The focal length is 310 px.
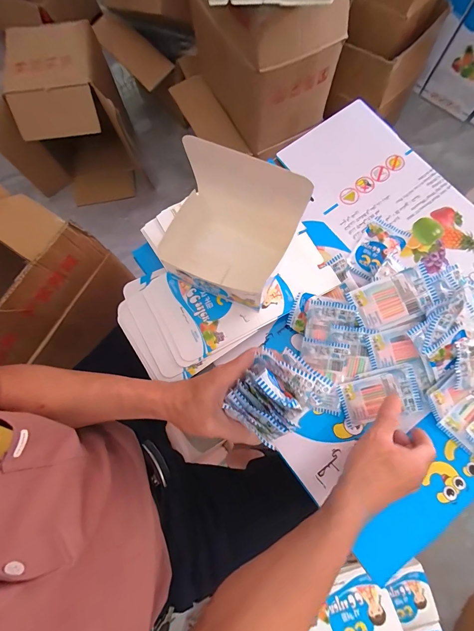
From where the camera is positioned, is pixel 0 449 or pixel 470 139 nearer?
pixel 0 449

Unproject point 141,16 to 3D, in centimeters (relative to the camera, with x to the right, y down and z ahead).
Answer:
(-32.1, -100.9, 103.1)

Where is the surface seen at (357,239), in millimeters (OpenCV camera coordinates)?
(196, -123, 497)

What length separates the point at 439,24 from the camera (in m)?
0.91

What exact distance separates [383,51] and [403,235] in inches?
29.41

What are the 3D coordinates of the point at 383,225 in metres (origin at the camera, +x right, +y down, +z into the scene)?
(0.241, -0.148, 0.501)

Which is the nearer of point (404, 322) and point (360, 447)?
point (360, 447)

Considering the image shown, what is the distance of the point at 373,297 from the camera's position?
41.4 centimetres

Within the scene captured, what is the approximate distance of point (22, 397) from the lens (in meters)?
0.33

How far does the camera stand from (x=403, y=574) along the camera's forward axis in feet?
2.16

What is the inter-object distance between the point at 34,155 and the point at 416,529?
1294 millimetres

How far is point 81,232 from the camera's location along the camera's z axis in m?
0.52

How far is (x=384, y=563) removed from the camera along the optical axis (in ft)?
1.28

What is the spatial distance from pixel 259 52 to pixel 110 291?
0.62 meters

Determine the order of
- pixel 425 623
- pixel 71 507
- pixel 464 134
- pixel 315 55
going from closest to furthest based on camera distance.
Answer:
pixel 71 507 < pixel 425 623 < pixel 315 55 < pixel 464 134

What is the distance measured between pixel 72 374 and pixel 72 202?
1062 millimetres

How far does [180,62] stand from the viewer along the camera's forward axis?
1.01 metres

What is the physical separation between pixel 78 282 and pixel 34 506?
1.397 ft

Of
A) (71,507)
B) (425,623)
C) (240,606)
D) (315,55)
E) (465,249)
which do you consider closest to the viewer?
(71,507)

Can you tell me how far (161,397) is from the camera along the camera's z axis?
353 mm

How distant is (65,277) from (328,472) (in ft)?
1.73

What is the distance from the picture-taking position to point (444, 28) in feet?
3.43

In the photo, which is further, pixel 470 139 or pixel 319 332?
pixel 470 139
